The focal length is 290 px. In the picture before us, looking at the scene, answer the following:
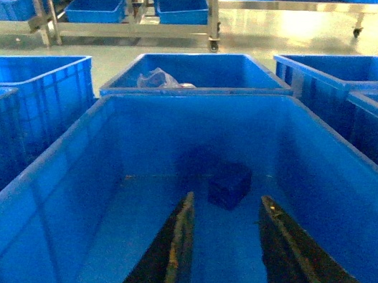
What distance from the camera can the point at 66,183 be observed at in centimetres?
31.5

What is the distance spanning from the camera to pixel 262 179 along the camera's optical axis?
53.6cm

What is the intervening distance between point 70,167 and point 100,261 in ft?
0.443

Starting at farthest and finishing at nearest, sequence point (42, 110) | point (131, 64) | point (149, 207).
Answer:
point (131, 64) > point (42, 110) > point (149, 207)

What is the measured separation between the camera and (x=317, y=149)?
36.9cm

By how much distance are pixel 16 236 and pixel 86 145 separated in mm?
165

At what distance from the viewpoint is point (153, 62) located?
935mm

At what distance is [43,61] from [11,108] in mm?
495

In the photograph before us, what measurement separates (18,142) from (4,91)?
3.82 inches

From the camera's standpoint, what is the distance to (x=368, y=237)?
25.5cm

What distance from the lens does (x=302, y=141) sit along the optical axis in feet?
1.375

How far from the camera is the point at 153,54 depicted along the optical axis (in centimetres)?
93.5

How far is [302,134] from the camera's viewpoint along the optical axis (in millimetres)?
419

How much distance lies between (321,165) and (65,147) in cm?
30.4

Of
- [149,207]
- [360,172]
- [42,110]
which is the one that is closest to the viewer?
[360,172]

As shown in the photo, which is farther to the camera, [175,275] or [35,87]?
[35,87]

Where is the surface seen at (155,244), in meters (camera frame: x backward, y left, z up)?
(-0.076, 0.009, -0.027)

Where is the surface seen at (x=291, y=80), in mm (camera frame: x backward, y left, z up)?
(-808, -289, 173)

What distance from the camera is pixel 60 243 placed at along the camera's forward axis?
0.985 feet

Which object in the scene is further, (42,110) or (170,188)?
(42,110)

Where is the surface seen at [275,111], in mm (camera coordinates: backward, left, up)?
(-503, -152, 53)

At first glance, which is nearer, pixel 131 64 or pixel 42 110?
pixel 42 110

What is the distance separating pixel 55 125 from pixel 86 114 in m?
0.341
